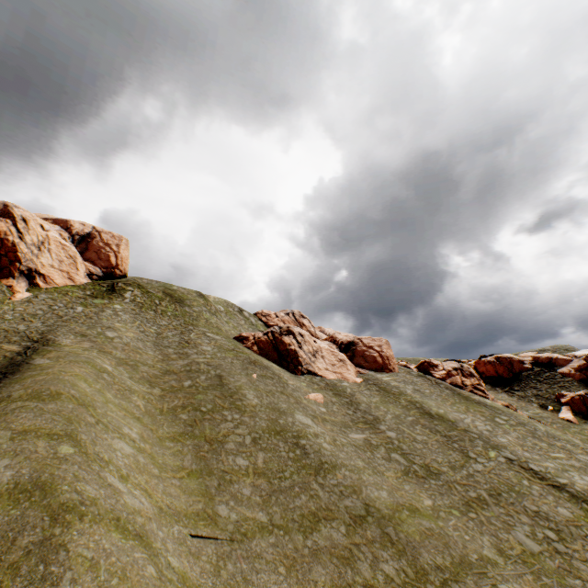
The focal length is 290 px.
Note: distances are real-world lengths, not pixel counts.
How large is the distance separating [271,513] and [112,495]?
8.08m

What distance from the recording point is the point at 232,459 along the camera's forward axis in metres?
18.3

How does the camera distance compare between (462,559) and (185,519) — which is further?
(462,559)

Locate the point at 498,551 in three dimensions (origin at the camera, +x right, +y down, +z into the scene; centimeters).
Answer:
(1133, 1429, 1630)

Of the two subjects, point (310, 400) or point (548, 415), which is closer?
point (310, 400)

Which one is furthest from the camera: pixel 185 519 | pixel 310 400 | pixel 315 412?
pixel 310 400

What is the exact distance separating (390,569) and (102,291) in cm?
4448

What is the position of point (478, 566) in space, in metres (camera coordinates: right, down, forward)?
(9.46, 13.99, 15.09)

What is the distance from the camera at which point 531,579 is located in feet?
49.2

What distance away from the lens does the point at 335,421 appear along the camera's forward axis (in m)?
27.6

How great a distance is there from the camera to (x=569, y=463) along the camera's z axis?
84.6 feet

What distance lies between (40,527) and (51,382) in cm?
947

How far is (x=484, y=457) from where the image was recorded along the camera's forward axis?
2478cm

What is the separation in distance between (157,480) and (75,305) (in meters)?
30.2

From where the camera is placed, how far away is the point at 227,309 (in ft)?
196

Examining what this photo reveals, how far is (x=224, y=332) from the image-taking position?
149ft

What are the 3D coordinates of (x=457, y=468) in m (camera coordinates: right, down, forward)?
(12.89, 13.76, 23.23)

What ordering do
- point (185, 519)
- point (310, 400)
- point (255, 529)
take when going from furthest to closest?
point (310, 400), point (255, 529), point (185, 519)

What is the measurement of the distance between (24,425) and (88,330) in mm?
20348

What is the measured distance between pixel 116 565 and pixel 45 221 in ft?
165

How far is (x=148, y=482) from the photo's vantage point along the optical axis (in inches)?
543

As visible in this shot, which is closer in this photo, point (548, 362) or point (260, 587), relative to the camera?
point (260, 587)

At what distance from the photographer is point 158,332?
3747 cm
